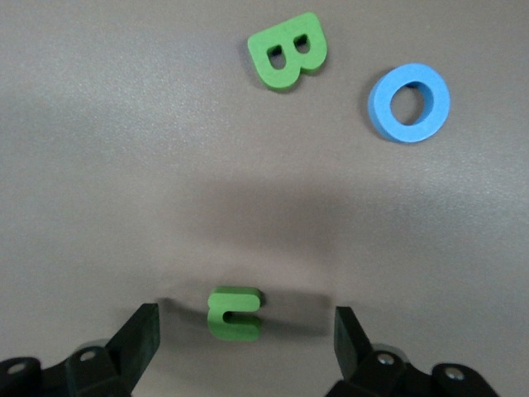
Compute the real length of the small green plastic letter near (282, 37). Give it in meters. Digits only.
0.031
Not the length, the width: how wide is the small green plastic letter near (282, 37) (meters)? Digits only.
0.022
Along the viewing direction, how far away is the small green plastic letter near (282, 37) (meters)? Digits only.
0.131
